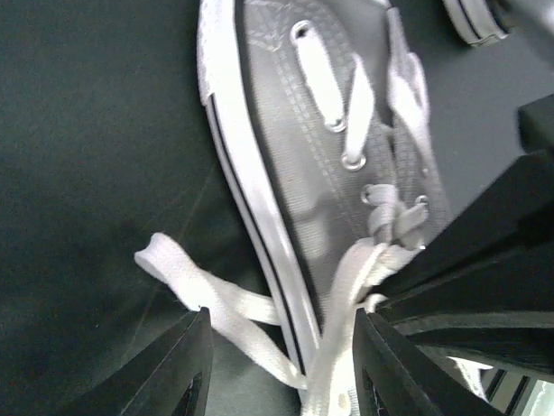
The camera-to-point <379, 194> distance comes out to 13 cm.
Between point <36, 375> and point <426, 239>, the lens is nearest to point <36, 375>.
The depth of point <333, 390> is 10 cm.
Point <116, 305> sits 12 cm from the camera.
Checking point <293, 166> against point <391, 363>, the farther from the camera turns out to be point <293, 166>.
